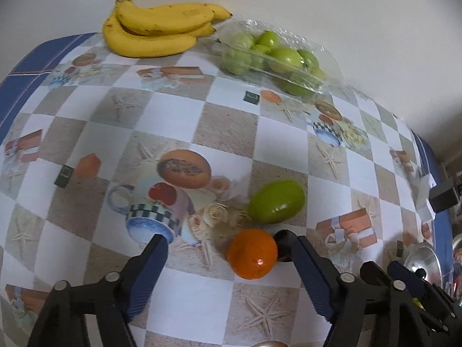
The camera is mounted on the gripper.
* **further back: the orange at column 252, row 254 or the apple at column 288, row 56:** The apple.
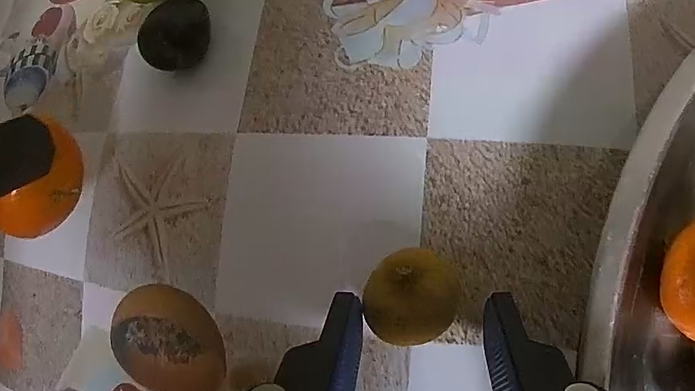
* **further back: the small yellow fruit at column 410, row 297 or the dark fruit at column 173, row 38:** The dark fruit.
